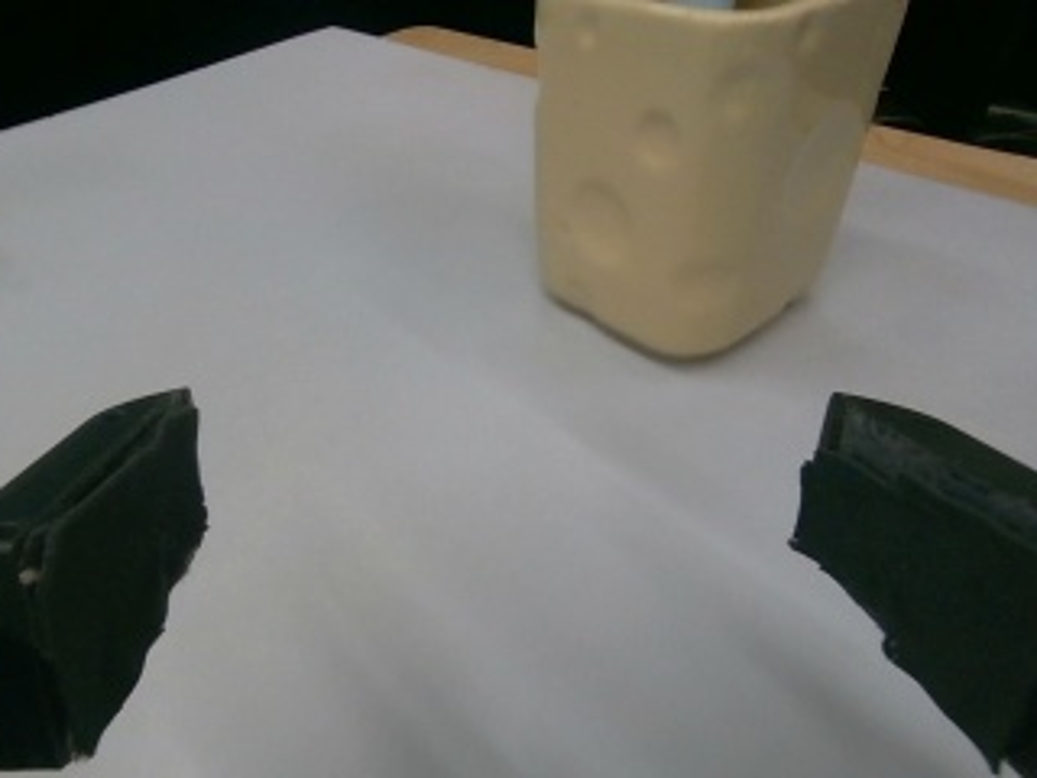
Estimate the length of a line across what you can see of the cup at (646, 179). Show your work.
Physical size ≈ 9.7 cm
Opposite edges: (536, 179), (850, 179)
Apparent size = 850 - 536 = 314 px
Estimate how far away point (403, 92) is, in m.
0.47
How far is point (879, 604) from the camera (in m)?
0.08
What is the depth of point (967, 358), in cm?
22.9
